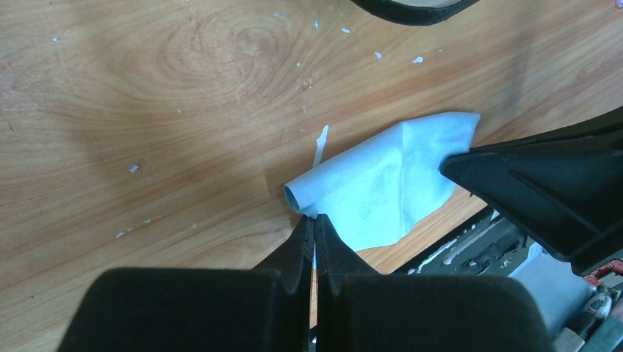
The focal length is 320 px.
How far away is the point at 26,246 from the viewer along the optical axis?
3.91 inches

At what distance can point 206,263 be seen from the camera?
0.137 meters

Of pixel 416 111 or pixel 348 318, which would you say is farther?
pixel 416 111

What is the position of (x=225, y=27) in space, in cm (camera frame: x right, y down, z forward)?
(-3.0, -5.0, 10.5)

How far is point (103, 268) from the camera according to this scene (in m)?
0.115

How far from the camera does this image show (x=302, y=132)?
137 mm

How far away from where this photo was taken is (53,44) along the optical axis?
84 millimetres

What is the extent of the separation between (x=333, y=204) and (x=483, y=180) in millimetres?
94

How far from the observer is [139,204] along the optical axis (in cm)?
11.2

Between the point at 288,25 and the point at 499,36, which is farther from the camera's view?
the point at 499,36

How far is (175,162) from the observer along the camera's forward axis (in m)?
0.114

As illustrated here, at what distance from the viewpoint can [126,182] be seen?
0.352 feet

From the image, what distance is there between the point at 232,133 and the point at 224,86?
1.8 centimetres

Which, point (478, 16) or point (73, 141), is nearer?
point (73, 141)

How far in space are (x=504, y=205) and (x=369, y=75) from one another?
0.112 meters

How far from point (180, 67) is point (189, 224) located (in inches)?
2.35

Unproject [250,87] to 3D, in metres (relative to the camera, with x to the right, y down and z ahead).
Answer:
(-0.025, -0.034, 0.117)
